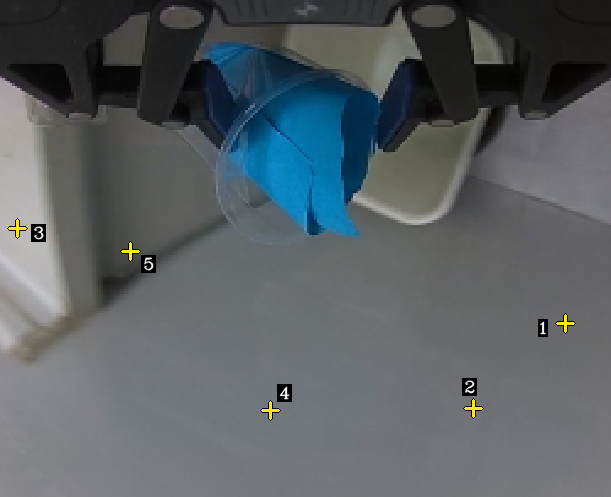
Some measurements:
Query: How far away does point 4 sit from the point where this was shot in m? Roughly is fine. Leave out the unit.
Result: 0.31
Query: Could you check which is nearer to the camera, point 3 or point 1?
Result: point 3
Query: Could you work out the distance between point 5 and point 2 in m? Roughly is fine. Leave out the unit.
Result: 0.36
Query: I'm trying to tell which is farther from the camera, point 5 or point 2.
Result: point 5
